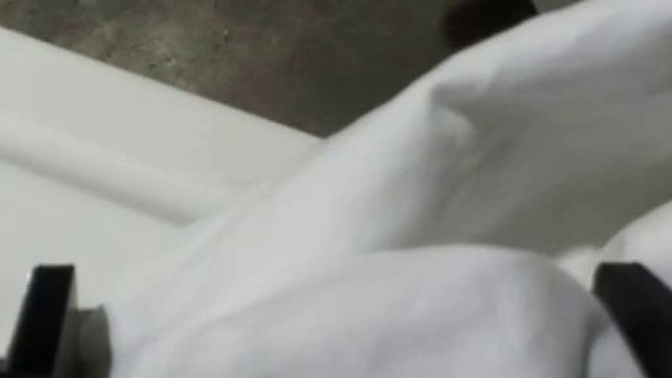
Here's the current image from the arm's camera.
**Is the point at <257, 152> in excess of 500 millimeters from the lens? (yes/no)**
no

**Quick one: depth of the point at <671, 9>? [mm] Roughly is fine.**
176

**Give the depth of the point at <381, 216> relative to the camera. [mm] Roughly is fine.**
161

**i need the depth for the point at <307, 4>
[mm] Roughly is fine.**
1153

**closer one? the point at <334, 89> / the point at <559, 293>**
point at <559, 293>

